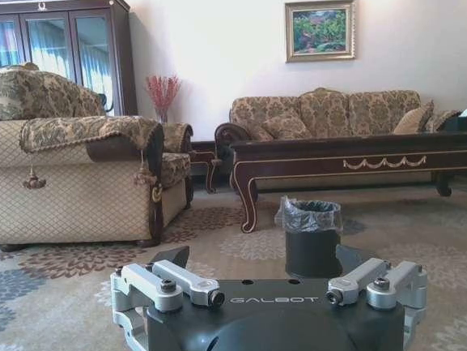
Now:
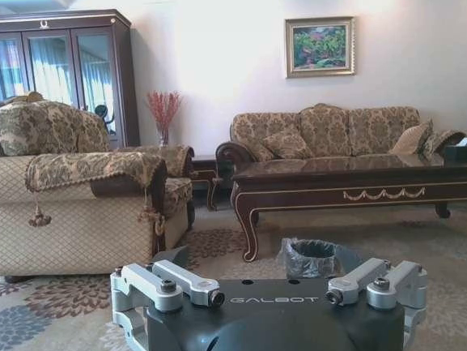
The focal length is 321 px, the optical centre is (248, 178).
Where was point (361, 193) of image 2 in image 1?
[361, 162]
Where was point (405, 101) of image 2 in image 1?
[406, 85]
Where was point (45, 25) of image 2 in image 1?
[43, 7]
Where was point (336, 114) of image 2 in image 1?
[336, 98]
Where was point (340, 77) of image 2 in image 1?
[340, 61]
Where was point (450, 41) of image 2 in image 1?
[451, 25]
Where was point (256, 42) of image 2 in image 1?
[255, 26]
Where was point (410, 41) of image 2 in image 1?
[411, 25]
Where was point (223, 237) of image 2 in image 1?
[222, 214]
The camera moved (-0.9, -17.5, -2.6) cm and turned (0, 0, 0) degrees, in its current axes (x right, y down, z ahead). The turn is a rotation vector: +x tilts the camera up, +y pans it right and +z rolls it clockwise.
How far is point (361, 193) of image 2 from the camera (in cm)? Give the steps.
In image 1: (361, 162)
Lens distortion: small
Without the rotation = (361, 162) rotated by (0, 0, 0) degrees = (361, 162)
Shift in y = 162 - 193 = -31 px
Pixels from centre = 162 - 178 = -16 px
Depth = (focal length * move down - pixels from centre * move ahead) / shift = (321 * (-17.5) - (-16) * (-2.6)) / (-31) = (-5617.5 - 41.6) / (-31) = -5659.1 / (-31) = 182.6 cm
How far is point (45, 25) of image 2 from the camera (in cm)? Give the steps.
In image 1: (43, 7)
Lens distortion: small
Without the rotation = (43, 7) rotated by (0, 0, 0) degrees = (43, 7)
Shift in y = 7 - 25 = -18 px
Pixels from centre = 7 - 178 = -171 px
Depth = (focal length * move down - pixels from centre * move ahead) / shift = (321 * (-17.5) - (-171) * (-2.6)) / (-18) = (-5617.5 - 444.6) / (-18) = -6062.1 / (-18) = 336.8 cm
